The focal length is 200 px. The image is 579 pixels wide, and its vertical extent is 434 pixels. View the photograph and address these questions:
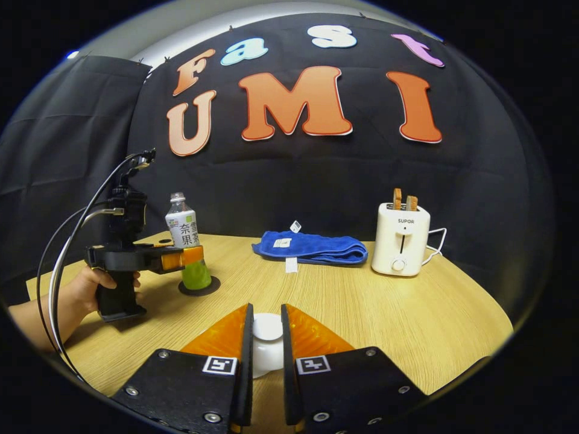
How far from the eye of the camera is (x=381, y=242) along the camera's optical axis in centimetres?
38.4

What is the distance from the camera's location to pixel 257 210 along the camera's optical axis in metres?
0.664

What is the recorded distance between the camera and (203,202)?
709 millimetres

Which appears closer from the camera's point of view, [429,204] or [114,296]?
[114,296]

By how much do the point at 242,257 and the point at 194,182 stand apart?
1.379 ft

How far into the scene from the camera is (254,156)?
23.98 inches

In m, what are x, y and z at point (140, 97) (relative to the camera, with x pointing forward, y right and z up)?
(0.708, -0.896, 0.887)

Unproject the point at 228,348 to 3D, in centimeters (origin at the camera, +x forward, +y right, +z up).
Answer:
(8.0, -3.1, -8.4)

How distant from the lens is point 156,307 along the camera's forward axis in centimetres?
25.2

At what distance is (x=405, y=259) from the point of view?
34.5cm

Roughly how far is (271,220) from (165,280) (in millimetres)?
409

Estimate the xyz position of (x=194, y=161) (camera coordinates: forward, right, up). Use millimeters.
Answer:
(672, -371, 258)

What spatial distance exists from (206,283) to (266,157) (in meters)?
0.467

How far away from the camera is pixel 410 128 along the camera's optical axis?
17.00 inches

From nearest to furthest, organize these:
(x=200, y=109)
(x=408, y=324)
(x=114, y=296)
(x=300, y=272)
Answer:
(x=114, y=296) < (x=408, y=324) < (x=300, y=272) < (x=200, y=109)

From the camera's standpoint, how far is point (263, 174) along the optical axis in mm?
621

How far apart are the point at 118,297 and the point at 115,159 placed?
3.270 ft

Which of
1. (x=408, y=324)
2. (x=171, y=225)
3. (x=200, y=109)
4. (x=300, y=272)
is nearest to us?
(x=408, y=324)

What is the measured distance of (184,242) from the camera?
290 mm

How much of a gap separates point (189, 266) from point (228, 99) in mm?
659

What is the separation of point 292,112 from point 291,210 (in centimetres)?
36.6

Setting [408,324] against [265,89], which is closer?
[408,324]

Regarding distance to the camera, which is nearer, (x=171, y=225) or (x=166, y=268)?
(x=166, y=268)
